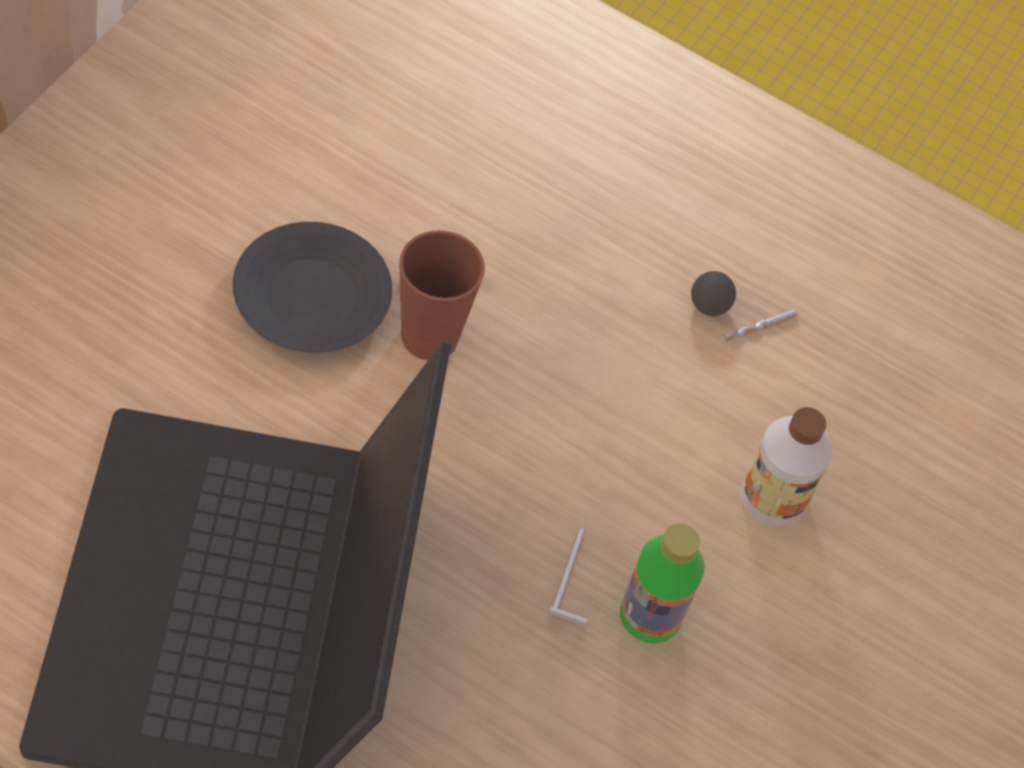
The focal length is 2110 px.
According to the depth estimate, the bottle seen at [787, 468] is one hundred eighty-one centimetres from the camera.
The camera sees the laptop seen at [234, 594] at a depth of one hundred seventy-seven centimetres.
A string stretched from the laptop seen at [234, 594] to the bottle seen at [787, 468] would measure forty-eight centimetres.
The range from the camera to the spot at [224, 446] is one hundred eighty-five centimetres.
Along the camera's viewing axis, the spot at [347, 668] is one hundred sixty-four centimetres out.
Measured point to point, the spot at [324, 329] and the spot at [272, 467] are sixteen centimetres apart.
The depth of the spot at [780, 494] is one hundred eighty-four centimetres.
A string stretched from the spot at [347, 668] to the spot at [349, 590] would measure ten centimetres.
